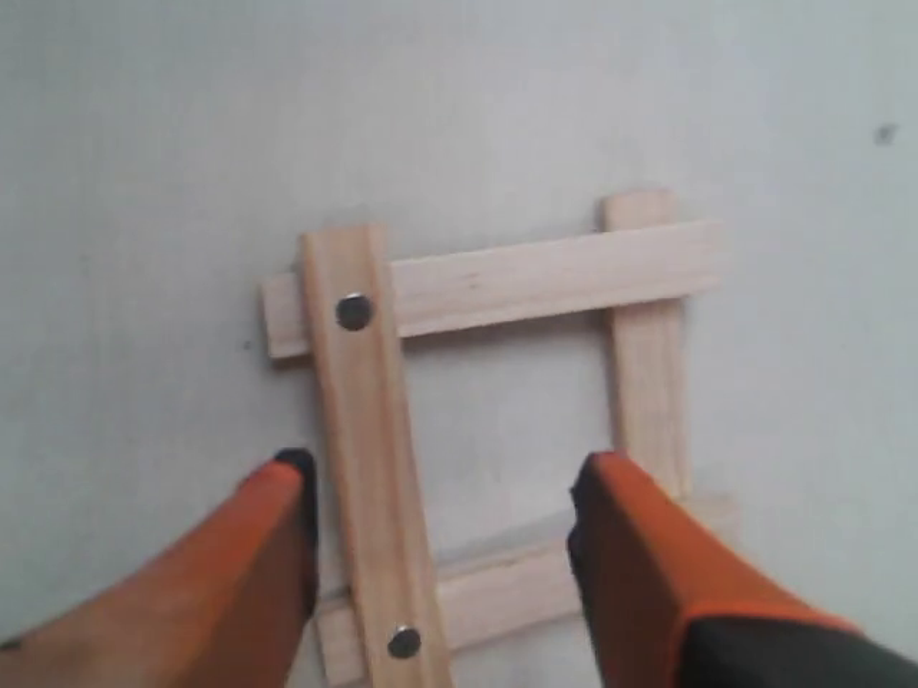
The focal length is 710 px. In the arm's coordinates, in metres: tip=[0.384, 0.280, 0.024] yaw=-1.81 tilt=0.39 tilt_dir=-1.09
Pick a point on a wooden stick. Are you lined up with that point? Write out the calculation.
Wooden stick: pixel (359, 350)
Going straight down, the gripper lands at: (406, 446)
Error right in the image: about -0.010 m
Error up in the image: about 0.021 m
Image right, in the arm's axes = (cos(yaw), sin(yaw)) = (cos(-1.81), sin(-1.81)) = (-0.237, -0.972)
Image up, in the arm's axes = (-sin(yaw), cos(yaw)) = (0.972, -0.237)
Move = error right * image right + error up * image up = -0.010 * (-0.237, -0.972) + 0.021 * (0.972, -0.237) = (0.023, 0.005) m
Target = tip + move = (0.384, 0.280) + (0.023, 0.005) = (0.407, 0.285) m
Distance to move = sqrt(0.023^2 + 0.005^2) = 0.024 m
Lined up (within 0.02 m)? 0.024 >= 0.02, so no
